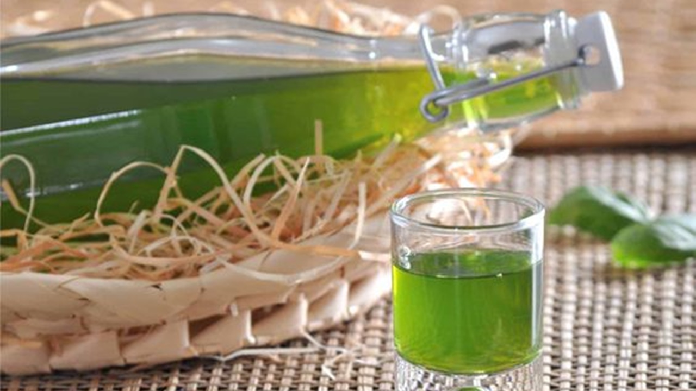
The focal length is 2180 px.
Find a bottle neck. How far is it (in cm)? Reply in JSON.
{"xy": [502, 70], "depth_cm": 72.7}
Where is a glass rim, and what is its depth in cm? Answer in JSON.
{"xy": [471, 193], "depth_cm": 66.3}
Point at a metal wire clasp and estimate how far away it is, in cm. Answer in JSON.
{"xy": [477, 86], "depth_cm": 71.5}
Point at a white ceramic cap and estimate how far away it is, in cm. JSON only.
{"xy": [606, 50], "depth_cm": 69.9}
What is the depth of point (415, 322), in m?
0.640
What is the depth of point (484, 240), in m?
0.628
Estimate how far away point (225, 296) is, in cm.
68.0
